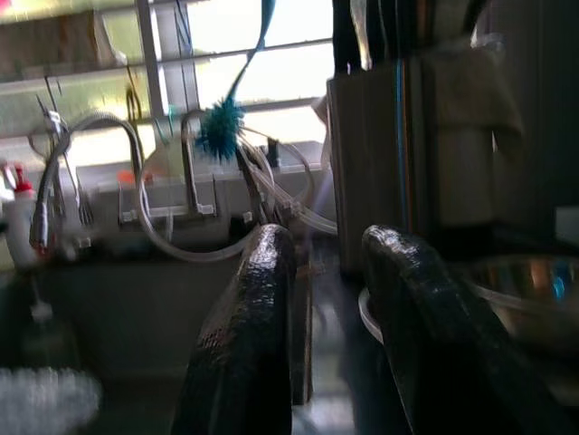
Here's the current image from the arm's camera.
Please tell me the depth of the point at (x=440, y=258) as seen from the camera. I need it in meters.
Close to 0.074 m.
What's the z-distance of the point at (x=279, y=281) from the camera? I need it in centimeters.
6.9 cm.
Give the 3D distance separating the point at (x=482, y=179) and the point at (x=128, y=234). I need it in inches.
The distance is about 24.0 in.
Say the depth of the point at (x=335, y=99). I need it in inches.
It's roughly 16.4 in from the lens.
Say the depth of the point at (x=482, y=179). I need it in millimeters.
About 513 mm from the camera.
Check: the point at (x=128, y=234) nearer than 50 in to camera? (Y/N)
Y.
